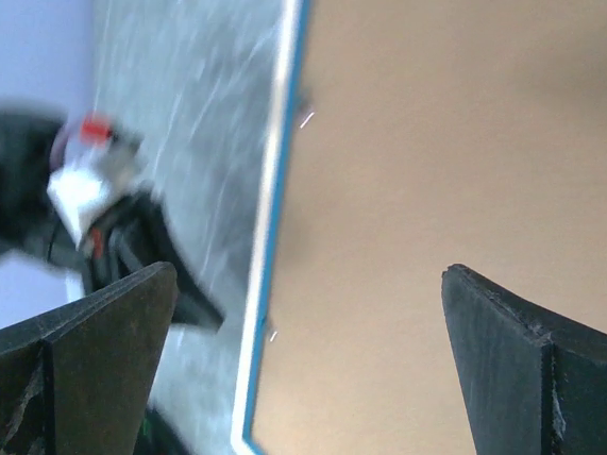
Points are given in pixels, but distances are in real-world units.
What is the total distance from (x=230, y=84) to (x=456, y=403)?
31.4 cm

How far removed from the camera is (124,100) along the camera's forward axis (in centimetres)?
60.4

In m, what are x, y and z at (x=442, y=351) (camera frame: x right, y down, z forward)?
(0.083, 0.073, 0.271)

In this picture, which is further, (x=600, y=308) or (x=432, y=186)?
(x=432, y=186)

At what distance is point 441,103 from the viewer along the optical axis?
0.25 meters

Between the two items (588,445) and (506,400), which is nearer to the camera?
(588,445)

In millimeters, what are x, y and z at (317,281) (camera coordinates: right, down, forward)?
(11, 40, 350)

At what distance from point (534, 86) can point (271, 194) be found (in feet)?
0.72

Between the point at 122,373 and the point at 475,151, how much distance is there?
0.655ft

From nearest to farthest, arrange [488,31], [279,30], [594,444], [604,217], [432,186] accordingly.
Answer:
[594,444]
[604,217]
[488,31]
[432,186]
[279,30]

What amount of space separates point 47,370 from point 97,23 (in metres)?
0.69

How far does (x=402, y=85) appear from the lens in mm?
270

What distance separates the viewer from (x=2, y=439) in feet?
0.24

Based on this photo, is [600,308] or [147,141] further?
[147,141]

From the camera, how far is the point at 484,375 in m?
0.11

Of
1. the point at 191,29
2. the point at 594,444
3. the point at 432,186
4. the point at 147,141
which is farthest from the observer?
the point at 147,141

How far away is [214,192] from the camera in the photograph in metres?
0.45

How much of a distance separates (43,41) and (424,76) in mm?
616

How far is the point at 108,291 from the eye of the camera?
0.12 meters

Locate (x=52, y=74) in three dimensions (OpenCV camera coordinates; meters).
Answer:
(-0.363, -0.221, 0.675)

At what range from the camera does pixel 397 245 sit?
0.29 metres

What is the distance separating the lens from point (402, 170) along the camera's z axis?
0.916 feet

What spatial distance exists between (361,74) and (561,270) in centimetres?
16.7
